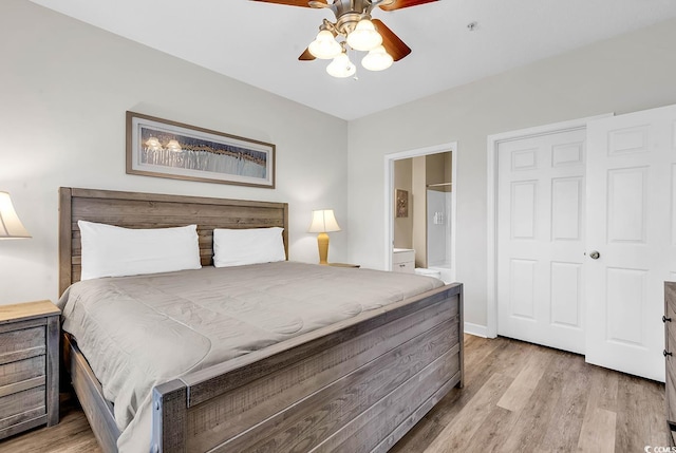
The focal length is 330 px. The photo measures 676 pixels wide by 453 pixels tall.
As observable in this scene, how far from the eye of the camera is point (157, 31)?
2.60 metres

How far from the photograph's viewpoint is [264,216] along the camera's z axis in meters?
3.63

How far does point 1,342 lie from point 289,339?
1.62 metres

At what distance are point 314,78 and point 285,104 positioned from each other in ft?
2.06

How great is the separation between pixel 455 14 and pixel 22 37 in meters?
3.02

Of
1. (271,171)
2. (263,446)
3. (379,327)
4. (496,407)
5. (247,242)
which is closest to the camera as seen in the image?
(263,446)

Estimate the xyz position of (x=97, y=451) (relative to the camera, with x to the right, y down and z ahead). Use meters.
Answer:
(-1.17, 1.10, 1.61)

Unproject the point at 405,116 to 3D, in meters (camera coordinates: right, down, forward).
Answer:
(0.82, -1.35, 4.04)

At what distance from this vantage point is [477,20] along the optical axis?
2.44 metres

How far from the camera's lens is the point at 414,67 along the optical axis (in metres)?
3.14

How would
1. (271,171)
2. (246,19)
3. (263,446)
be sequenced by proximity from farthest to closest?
(271,171) → (246,19) → (263,446)

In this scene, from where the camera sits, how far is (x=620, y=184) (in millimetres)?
2473

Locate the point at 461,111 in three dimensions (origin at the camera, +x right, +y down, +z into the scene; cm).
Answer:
(132, -123, 353)

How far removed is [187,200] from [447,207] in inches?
189

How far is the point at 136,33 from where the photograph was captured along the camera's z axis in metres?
2.64

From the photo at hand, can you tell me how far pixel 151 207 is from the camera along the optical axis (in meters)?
2.82

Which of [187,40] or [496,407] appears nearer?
[496,407]

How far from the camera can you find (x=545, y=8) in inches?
90.6

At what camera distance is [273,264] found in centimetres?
309

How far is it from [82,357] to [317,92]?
3193 millimetres

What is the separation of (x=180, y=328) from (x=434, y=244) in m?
5.41

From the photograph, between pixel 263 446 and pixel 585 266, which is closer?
pixel 263 446

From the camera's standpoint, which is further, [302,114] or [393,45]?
[302,114]
